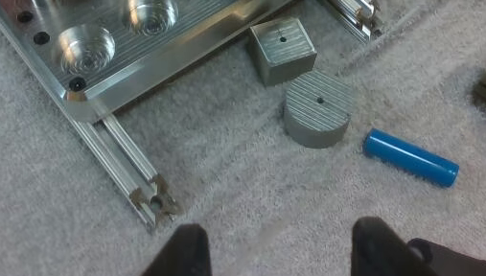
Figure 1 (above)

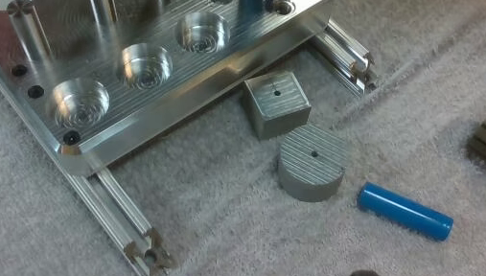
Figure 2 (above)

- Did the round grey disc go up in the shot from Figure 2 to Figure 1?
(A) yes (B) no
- A
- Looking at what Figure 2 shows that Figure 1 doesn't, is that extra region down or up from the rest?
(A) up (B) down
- A
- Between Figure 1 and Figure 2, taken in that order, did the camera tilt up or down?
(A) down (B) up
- B
